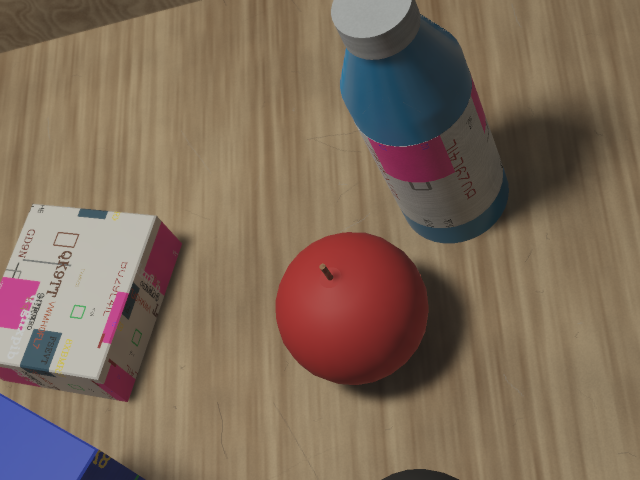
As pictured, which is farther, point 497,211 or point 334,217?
point 334,217

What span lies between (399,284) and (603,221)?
0.10 m

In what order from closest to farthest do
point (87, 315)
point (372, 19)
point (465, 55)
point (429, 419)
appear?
point (372, 19), point (429, 419), point (87, 315), point (465, 55)

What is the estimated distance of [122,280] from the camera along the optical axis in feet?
1.71

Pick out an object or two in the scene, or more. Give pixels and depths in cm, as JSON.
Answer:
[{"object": "bottle", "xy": [420, 118], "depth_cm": 42.7}]

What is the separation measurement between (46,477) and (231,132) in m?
0.23

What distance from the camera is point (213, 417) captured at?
20.00 inches

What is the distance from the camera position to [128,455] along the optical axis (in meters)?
0.51

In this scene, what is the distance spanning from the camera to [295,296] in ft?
1.50

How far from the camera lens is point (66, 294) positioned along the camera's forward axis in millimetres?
527

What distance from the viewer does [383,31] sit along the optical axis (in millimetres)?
398

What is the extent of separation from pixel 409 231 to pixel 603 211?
8.7 cm

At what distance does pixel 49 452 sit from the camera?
0.41 m

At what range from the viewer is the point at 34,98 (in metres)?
0.64

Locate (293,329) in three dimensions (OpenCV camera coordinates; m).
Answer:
(-0.011, 0.036, 0.458)

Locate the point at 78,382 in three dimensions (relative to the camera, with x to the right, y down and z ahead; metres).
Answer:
(-0.109, 0.064, 0.515)

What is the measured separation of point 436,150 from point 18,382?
0.24m

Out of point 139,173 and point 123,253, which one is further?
point 139,173
